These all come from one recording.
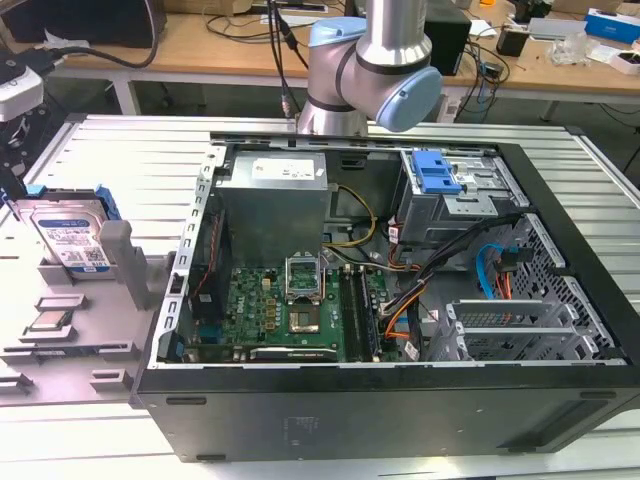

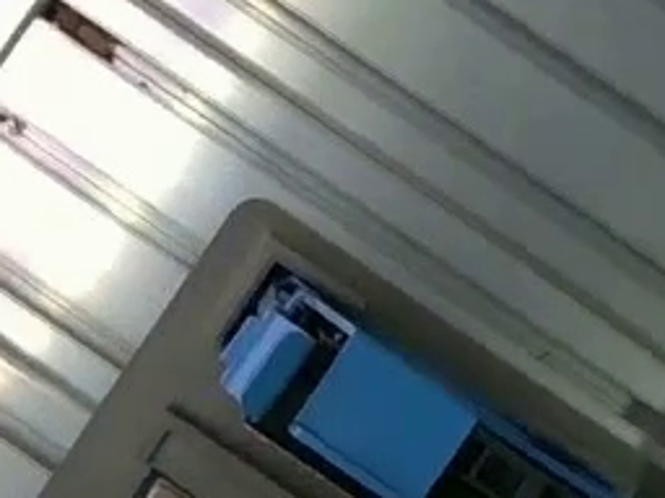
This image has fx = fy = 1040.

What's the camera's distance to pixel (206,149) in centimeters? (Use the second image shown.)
It's about 33.6 centimeters away.

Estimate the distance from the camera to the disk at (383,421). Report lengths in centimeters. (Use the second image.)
18.0 centimeters, roughly.

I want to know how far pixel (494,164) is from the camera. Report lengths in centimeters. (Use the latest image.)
Estimated at 34.5 centimeters.

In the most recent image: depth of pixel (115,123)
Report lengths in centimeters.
It's about 33.3 centimeters away.

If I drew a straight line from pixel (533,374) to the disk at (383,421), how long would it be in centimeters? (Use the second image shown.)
About 17.3 centimeters apart.

